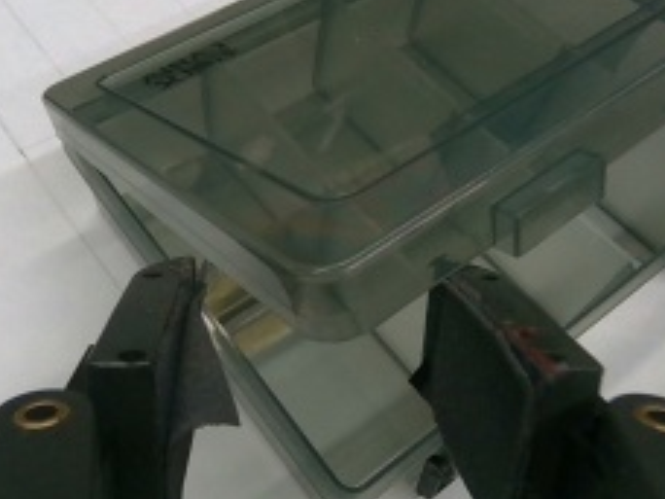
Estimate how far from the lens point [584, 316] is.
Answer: About 16.3 cm.
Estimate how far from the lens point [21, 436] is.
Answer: About 6.2 cm.
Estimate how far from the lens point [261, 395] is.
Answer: About 14.2 cm.
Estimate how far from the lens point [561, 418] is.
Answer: About 7.7 cm.
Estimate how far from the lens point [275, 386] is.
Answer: About 18.1 cm.
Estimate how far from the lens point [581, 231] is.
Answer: About 22.5 cm.
